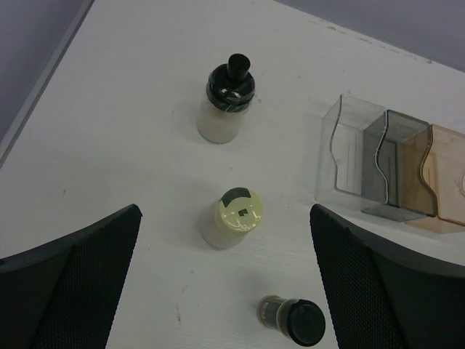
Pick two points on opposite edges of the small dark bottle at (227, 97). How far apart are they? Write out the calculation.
True span ≈ 5.3 cm
Endpoints: (206, 91), (249, 105)
Span in the image = √((249 - 206)² + (105 - 91)²) = 45 px
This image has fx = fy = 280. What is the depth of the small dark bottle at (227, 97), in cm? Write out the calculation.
Depth = focal length × true span / span in the image = 280 × 5.3 / 45 = 33.0 cm
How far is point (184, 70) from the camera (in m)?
0.456
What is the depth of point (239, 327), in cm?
35.1
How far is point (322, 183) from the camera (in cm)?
44.1
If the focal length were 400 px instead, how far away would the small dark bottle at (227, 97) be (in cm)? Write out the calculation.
Depth = focal length × true span / span in the image = 400 × 5.3 / 45 = 47.1 cm
